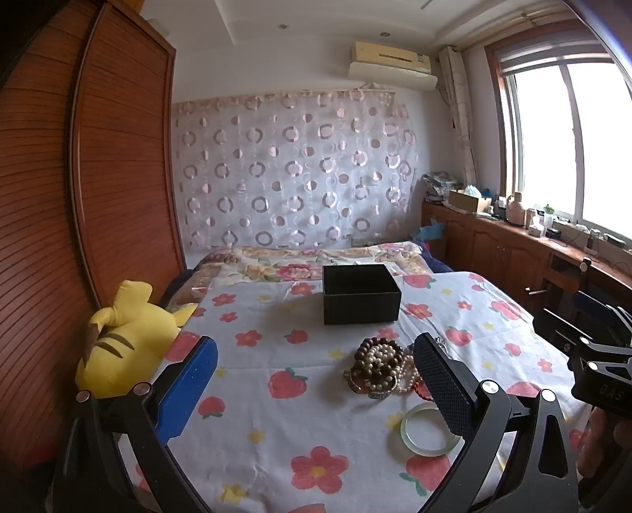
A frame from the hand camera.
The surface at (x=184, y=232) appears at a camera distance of 7 feet.
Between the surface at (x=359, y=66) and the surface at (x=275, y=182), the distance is 4 feet.
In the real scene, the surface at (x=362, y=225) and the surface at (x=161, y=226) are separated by 6 feet, point to point.
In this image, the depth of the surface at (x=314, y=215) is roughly 7 feet.
